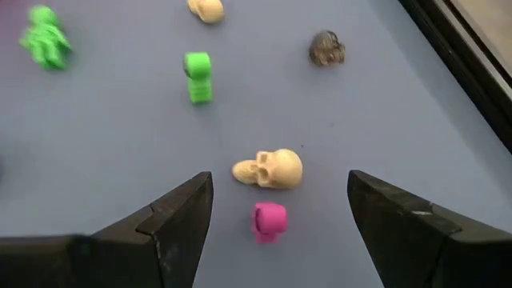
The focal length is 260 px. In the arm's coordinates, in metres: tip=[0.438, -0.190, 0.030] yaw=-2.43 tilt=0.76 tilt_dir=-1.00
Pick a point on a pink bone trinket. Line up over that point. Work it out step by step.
Pink bone trinket: at (269, 213)
Where the gripper would land: (267, 200)
Error right in the image ≈ -0.005 m
Error up in the image ≈ -0.010 m
Image right, in the arm's axes = (cos(yaw), sin(yaw)) = (cos(-2.43), sin(-2.43)) = (-0.757, -0.653)
Image up, in the arm's axes = (-sin(yaw), cos(yaw)) = (0.653, -0.757)
Move = error right · image right + error up · image up = -0.005 · (-0.757, -0.653) + (-0.010) · (0.653, -0.757) = (-0.003, 0.011) m
New position = tip + move = (0.438, -0.190) + (-0.003, 0.011) = (0.435, -0.179) m
Length of the move = √((-0.003)² + 0.011²) = 0.011 m
Lined up already (within 0.02 m)? 0.011 < 0.02, so yes
